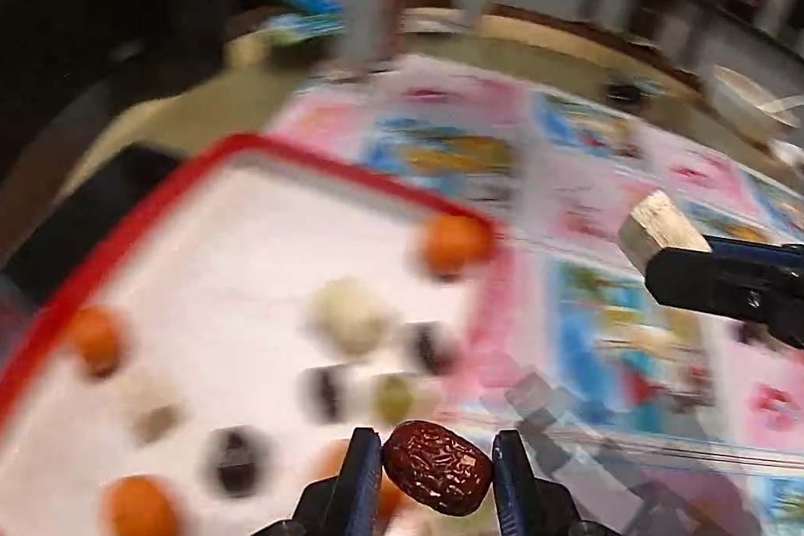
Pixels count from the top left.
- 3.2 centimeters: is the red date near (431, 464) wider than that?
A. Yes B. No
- B
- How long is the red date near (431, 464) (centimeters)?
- 2.8 centimeters.
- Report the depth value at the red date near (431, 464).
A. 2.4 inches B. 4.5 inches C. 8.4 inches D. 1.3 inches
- B
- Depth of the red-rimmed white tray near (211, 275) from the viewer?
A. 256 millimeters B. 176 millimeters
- A
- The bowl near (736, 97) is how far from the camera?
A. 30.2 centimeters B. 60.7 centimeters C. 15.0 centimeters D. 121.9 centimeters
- B
